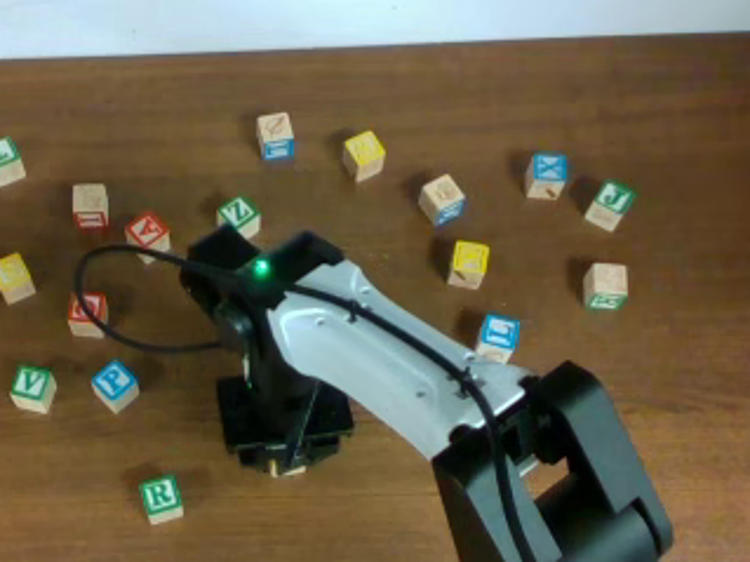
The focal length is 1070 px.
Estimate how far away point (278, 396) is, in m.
0.775
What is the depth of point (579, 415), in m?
0.522
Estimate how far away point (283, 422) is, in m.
0.805
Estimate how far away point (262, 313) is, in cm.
66.7
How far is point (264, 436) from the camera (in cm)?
82.6
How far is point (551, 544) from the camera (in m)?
0.523
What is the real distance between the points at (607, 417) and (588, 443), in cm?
1.6
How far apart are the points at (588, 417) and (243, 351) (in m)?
0.243
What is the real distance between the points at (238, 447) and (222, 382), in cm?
6.1
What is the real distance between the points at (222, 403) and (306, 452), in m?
0.077
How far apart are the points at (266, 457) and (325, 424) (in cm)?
5.2
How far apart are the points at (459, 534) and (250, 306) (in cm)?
20.8
